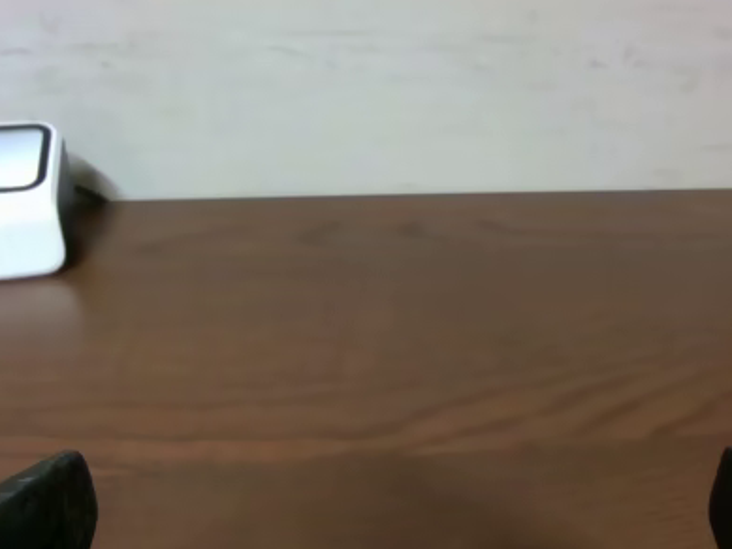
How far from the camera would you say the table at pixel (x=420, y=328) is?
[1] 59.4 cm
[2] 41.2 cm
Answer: 2
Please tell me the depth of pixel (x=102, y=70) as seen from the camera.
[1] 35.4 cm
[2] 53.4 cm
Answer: 2
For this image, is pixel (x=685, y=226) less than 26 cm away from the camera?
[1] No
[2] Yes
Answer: 1
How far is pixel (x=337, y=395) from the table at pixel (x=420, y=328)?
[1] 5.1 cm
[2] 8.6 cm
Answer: 2
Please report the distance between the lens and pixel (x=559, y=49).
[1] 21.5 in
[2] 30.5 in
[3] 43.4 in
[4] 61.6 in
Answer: 1
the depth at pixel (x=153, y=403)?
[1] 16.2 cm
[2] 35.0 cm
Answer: 2
